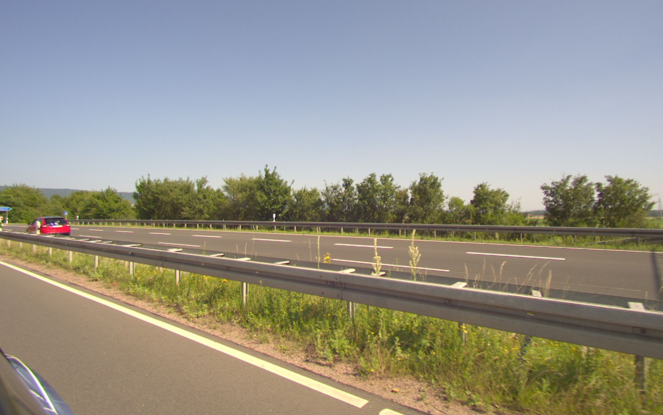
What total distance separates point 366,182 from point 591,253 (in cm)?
1667

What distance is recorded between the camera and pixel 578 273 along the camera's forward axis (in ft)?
29.7

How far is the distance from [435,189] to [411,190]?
6.10ft

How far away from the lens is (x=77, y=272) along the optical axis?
29.6ft

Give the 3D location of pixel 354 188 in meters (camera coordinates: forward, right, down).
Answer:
(28.11, 1.75, -1.40)

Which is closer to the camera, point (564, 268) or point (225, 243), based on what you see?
point (564, 268)

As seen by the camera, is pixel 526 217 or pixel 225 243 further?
pixel 526 217

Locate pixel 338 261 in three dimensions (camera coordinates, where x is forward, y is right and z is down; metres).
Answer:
(11.95, 0.23, 1.71)

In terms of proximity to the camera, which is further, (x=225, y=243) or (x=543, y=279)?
(x=225, y=243)

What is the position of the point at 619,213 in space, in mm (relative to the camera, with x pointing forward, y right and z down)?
(20310, 15934, 299)

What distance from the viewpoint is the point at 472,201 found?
924 inches

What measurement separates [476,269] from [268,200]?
2403cm

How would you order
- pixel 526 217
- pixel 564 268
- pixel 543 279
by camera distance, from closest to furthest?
1. pixel 543 279
2. pixel 564 268
3. pixel 526 217

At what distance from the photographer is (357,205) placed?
27.4m

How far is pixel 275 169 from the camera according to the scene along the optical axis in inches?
1276

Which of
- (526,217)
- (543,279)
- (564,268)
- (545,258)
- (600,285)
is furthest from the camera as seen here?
(526,217)

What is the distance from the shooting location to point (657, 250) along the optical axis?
42.8ft

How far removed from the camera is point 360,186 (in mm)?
26383

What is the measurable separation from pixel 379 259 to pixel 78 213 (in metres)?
65.5

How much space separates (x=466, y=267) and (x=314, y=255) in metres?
5.43

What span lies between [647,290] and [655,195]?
592 inches

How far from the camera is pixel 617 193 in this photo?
59.9ft

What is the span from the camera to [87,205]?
60299 mm
